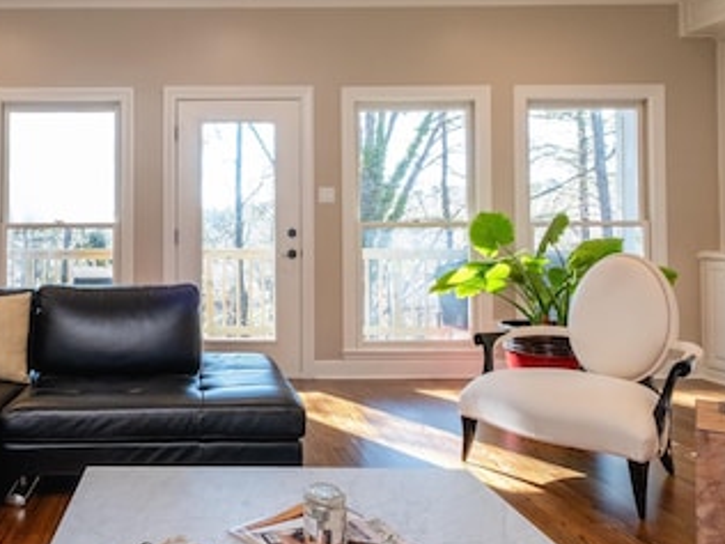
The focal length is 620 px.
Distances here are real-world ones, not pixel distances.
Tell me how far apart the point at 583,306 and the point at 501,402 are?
65 cm

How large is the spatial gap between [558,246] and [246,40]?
276cm

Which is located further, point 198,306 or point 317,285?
point 317,285

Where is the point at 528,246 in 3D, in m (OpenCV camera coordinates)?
(1.15, -0.19, 4.95)

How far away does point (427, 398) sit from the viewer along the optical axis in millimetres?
4211

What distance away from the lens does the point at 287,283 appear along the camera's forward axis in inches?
180

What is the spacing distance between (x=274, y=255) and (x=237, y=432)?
234cm

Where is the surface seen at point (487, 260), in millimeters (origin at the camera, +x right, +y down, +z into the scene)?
(806, -87, 4607)

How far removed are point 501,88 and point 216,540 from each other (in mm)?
4212

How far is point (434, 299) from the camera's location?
16.1 ft

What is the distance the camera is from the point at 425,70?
186 inches

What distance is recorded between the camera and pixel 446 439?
3.38 meters

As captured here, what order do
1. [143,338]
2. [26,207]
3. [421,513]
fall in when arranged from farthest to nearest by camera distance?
[26,207]
[143,338]
[421,513]

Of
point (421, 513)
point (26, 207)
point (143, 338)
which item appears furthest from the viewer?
point (26, 207)

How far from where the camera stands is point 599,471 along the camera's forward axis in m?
3.09

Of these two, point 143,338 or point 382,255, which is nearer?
point 143,338

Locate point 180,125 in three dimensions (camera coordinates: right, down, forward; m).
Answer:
(-1.35, -1.08, 4.34)

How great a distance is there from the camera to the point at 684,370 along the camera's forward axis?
111 inches

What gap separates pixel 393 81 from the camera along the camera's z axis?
15.3 ft

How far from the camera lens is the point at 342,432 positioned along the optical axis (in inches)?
134

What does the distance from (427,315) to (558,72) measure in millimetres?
2014

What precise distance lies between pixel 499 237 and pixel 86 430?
9.71 ft

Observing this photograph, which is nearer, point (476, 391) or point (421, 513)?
point (421, 513)
